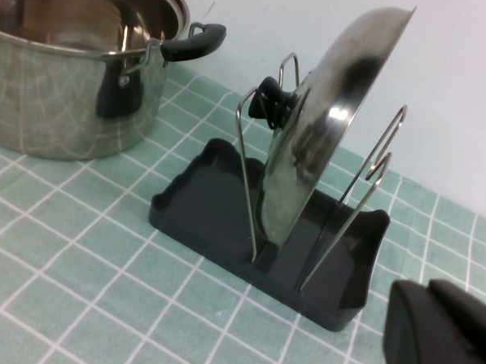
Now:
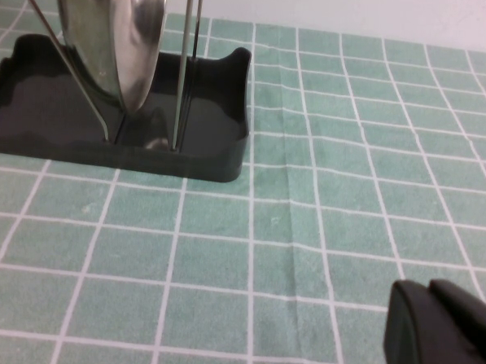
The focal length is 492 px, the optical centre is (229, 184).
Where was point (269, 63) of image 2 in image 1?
[402, 222]
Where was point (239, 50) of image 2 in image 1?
[381, 212]
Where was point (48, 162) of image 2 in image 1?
[202, 259]
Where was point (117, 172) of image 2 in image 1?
[249, 287]
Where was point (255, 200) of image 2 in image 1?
[350, 359]
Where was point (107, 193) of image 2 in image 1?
[236, 304]
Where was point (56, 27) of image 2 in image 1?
[238, 129]
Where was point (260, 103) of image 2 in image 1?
[382, 262]
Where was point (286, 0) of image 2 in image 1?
[437, 168]
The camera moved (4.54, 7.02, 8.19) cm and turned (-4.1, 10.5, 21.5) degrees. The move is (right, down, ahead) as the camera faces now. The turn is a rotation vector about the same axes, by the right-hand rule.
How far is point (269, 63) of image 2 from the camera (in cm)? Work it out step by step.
In image 1: (402, 222)
Lens distortion: small
Corrected for the turn = (402, 222) rotated by (4.1, -10.5, -21.5) degrees = (303, 140)
Disparity in y = 140 - 63 = 77 px
Pixels from centre = 140 - 184 = -44 px
Depth = (focal length · move down - pixels from centre · move ahead) / disparity = (492 · 7.02 - (-44) · 8.19) / 77 = (3453.84 - (-360.36)) / 77 = 3814.2 / 77 = 49.5 cm
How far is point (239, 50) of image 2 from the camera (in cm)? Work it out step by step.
In image 1: (381, 212)
Lens distortion: small
Corrected for the turn = (381, 212) rotated by (4.1, -10.5, -21.5) degrees = (282, 138)
Disparity in y = 138 - 50 = 88 px
Pixels from centre = 138 - 184 = -46 px
Depth = (focal length · move down - pixels from centre · move ahead) / disparity = (492 · 7.02 - (-46) · 8.19) / 88 = (3453.84 - (-376.74)) / 88 = 3830.58 / 88 = 43.5 cm
